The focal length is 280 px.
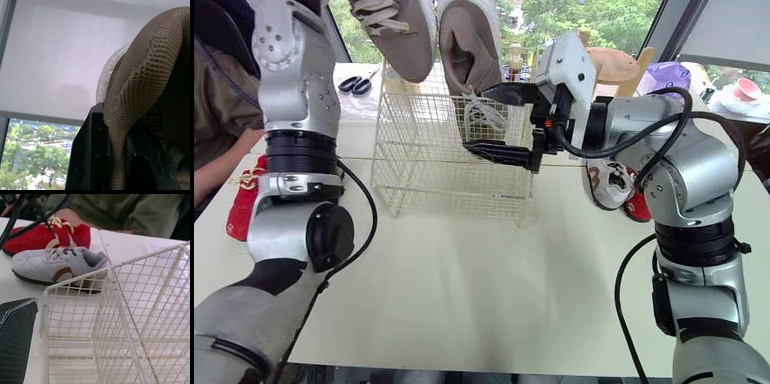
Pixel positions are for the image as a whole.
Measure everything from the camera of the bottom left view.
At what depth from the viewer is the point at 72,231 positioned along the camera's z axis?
50.9cm

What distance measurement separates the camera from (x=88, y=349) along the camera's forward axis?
1.198ft

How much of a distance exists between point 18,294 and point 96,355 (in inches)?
6.21

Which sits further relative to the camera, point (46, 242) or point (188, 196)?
point (188, 196)

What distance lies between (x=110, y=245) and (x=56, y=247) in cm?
15.5

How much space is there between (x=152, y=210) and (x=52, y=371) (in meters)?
0.652

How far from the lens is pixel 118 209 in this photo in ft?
3.033

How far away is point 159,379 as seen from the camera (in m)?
0.341

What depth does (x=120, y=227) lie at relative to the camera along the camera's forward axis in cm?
93.6

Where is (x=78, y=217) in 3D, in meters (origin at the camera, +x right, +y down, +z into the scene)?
(-0.048, -0.206, 0.831)

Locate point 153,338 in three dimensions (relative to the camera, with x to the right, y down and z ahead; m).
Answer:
(0.084, 0.071, 0.392)

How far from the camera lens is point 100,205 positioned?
945mm

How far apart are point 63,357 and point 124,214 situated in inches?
26.48

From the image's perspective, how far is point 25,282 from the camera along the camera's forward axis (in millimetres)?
457

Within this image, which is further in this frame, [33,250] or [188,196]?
[188,196]

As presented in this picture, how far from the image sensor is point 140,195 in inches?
34.91

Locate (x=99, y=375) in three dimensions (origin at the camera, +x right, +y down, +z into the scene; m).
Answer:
(0.006, 0.105, 0.336)

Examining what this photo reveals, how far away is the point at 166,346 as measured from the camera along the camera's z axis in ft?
1.256

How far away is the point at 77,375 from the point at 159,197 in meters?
0.670

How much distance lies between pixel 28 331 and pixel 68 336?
28.8 centimetres
